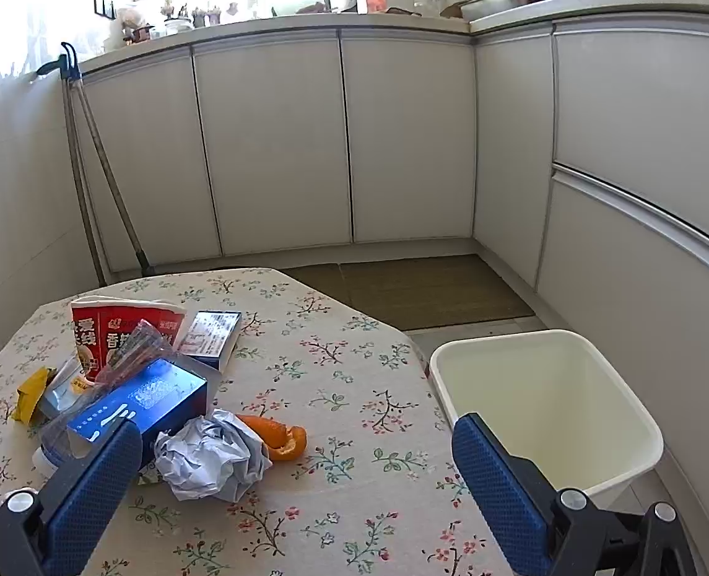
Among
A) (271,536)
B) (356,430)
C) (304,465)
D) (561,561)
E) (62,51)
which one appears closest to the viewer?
(561,561)

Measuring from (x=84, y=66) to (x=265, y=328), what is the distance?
0.988m

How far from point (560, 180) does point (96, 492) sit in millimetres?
881

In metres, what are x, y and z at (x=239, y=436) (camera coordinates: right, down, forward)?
(-0.078, 0.103, 0.243)

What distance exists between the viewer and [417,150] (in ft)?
3.501

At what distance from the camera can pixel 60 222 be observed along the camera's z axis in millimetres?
780

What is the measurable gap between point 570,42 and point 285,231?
3.029 ft

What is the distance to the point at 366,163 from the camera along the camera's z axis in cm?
106.3

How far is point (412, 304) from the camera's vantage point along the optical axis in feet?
3.320

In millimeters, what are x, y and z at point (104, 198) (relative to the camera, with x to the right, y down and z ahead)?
(-740, -287, 953)

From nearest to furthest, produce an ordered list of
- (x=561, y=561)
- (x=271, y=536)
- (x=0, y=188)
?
1. (x=561, y=561)
2. (x=271, y=536)
3. (x=0, y=188)

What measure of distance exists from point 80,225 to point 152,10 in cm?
106.6

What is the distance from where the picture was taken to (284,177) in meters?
1.044

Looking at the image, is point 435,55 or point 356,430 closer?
point 356,430

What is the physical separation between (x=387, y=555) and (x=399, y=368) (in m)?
0.203

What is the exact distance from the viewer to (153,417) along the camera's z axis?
227mm

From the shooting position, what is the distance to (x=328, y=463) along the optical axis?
0.931 ft

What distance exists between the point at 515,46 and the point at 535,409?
82.1 centimetres

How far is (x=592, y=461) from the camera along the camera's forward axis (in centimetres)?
36.9

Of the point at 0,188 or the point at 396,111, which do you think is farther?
the point at 396,111

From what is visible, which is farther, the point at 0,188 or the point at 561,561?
the point at 0,188

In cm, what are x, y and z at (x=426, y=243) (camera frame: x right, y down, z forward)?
(23.7, -14.6, 122.4)

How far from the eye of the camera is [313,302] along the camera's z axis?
0.526 m
